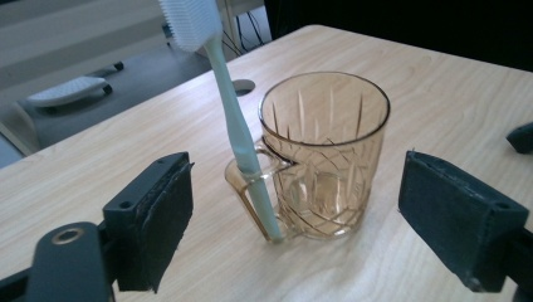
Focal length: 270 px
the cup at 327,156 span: 4.7 inches
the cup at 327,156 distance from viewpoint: 5.6 inches
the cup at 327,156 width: 2.6 inches
